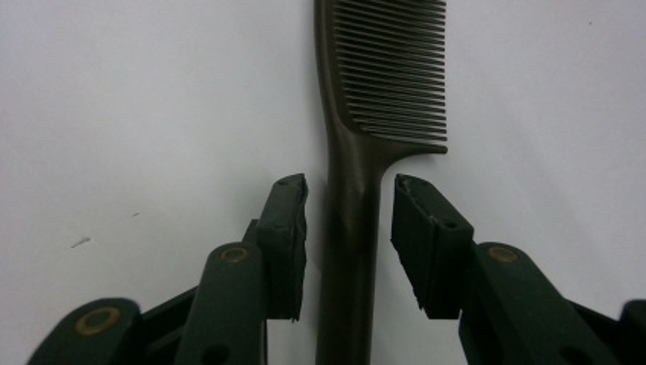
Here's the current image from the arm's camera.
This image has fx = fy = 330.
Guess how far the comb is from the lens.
Around 9.6 centimeters.
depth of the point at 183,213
Around 11.5 centimeters.
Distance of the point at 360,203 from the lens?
Around 9.6 centimeters.
